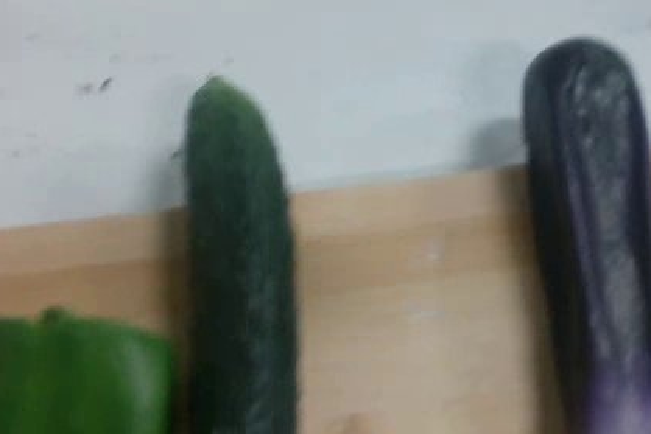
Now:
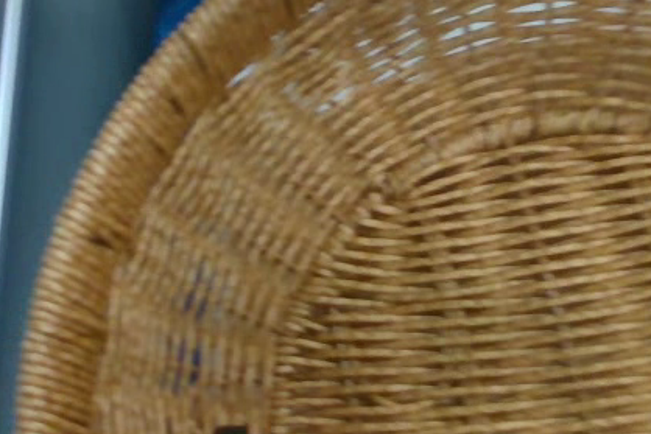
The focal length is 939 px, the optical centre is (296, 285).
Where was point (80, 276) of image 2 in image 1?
out of view
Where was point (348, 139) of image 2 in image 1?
out of view
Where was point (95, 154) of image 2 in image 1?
out of view
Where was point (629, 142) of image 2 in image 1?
out of view
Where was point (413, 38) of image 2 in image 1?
out of view
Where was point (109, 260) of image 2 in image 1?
out of view
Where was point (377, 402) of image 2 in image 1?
out of view
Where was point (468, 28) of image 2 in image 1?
out of view
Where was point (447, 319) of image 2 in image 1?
out of view
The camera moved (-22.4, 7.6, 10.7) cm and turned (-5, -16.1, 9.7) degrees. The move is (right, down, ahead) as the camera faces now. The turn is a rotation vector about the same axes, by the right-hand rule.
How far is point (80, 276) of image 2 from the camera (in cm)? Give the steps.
In image 1: out of view, so can't triangulate
Depth ≈ 24.0 cm
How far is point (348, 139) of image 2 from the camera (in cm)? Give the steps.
In image 1: out of view, so can't triangulate
Depth ≈ 28.6 cm
